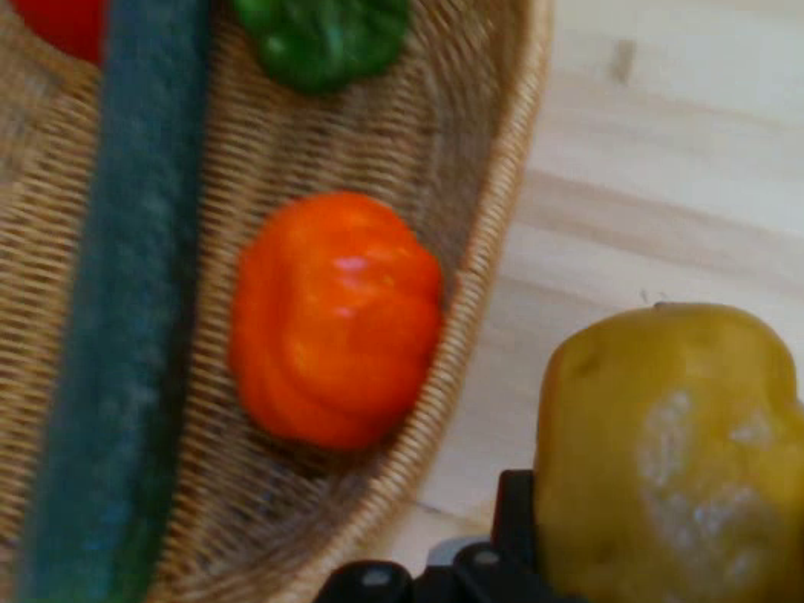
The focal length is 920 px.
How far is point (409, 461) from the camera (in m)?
0.259
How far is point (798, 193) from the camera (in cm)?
35.9
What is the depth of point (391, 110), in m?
0.378
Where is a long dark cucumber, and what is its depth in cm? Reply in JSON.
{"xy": [115, 322], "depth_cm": 27.9}
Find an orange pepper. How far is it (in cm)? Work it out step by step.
Pixel: (330, 322)
Edges: (321, 448), (351, 192)
Size in pixels = sqrt((351 - 321)**2 + (448 - 192)**2) = 258 px
True size ~ 8.2 cm
Distance from the camera = focal length * true size / size in pixels = 920 * 8.2 / 258 = 29.2 cm
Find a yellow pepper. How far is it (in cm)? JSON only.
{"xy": [674, 467], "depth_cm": 15.2}
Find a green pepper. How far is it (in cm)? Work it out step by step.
Pixel: (320, 31)
Edges: (254, 40), (403, 40)
Size in pixels = 403 - 254 = 149 px
True size ~ 5.7 cm
Distance from the camera = focal length * true size / size in pixels = 920 * 5.7 / 149 = 35.2 cm
